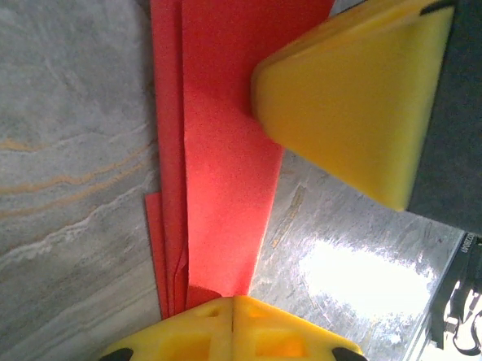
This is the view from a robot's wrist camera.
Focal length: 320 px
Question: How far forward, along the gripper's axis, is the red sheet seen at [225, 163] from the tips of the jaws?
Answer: Looks like 0.007 meters.

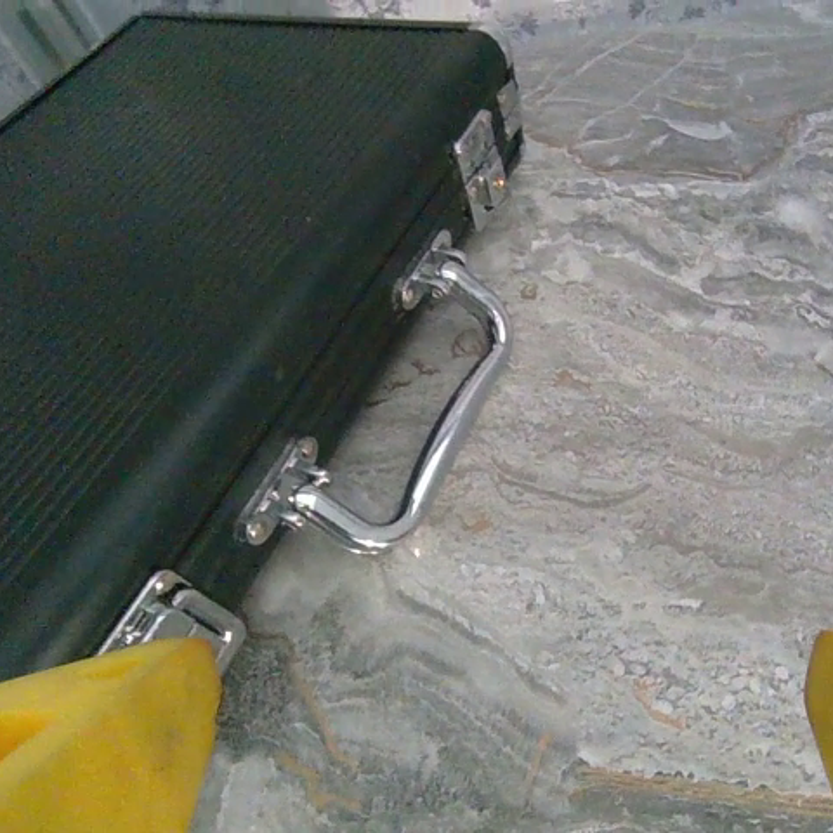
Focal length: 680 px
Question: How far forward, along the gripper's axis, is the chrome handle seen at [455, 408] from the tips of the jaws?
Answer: Looks like 0.143 meters.

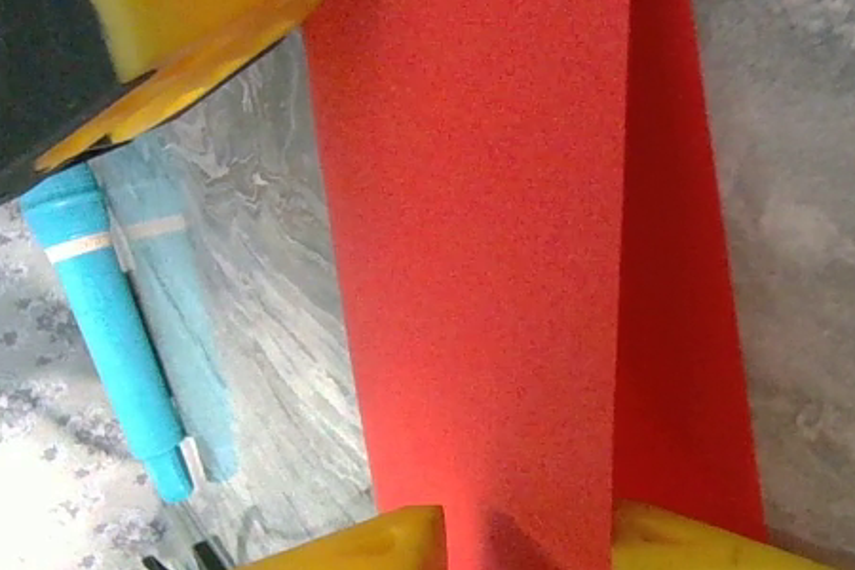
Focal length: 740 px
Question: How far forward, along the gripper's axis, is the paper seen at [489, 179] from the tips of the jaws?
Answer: Looks like 0.029 meters.

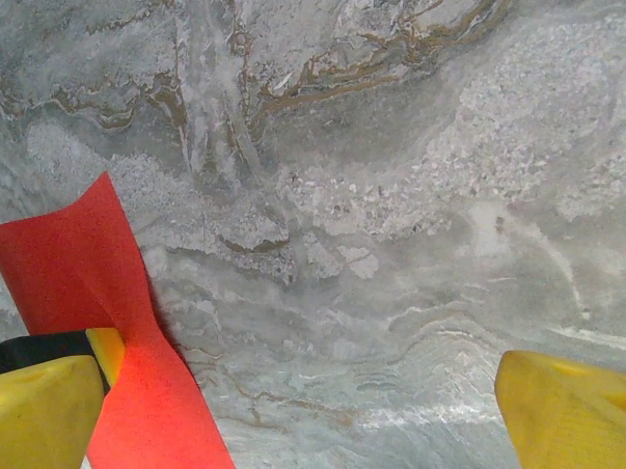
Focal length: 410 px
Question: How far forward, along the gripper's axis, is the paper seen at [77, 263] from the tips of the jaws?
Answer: Looks like 0.163 meters.

